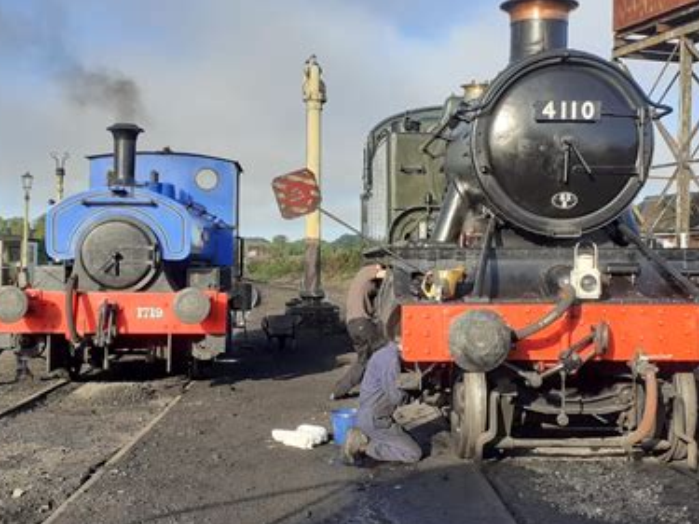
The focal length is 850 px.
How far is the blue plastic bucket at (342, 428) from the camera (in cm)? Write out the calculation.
Edges: (343, 407), (342, 444)
Physical size ≈ 26.4 cm
Apparent size = √((343 − 342)² + (444 − 407)²) = 37 px
Distance from the camera = focal length × physical size ÷ apparent size = 850 × 26.4 ÷ 37 = 606.5 cm
